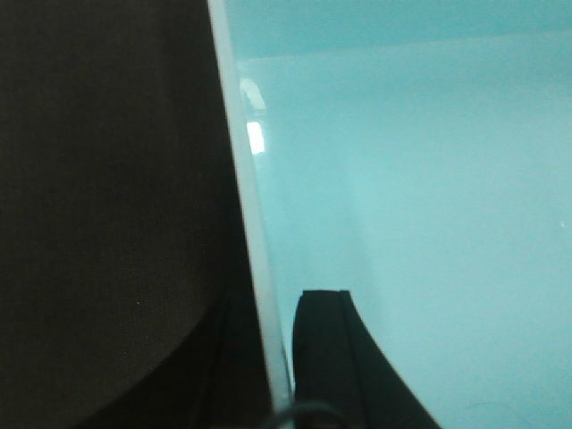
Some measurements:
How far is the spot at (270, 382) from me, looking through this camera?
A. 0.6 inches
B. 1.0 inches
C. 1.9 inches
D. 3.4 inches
D
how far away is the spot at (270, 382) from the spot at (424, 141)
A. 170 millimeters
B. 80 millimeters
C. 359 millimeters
A
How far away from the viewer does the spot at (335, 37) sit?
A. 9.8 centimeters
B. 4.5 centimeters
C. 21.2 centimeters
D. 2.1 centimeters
C
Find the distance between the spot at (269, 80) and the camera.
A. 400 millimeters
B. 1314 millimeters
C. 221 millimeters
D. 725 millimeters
C
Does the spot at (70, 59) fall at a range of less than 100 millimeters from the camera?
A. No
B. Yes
A
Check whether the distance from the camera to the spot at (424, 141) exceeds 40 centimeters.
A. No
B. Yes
A
